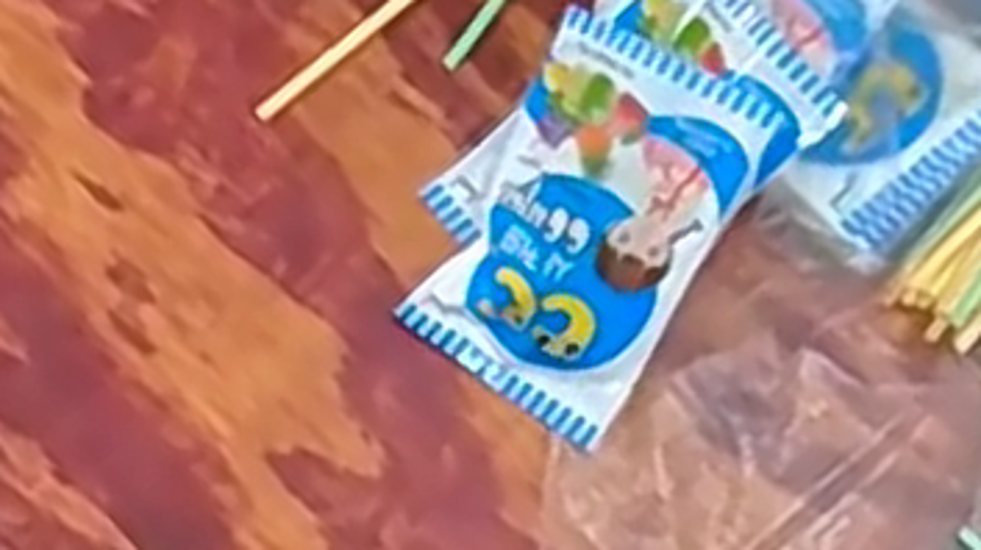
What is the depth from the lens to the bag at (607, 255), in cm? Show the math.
Opposite edges: (686, 60), (496, 392)
True size across the line of sight: about 10.4 cm
Size in pixels = sqrt((686 - 496)^2 + (392 - 60)^2) = 383 px
Focal length: about 1850 px
Depth = focal length * true size / size in pixels = 1850 * 10.4 / 383 = 50.2 cm
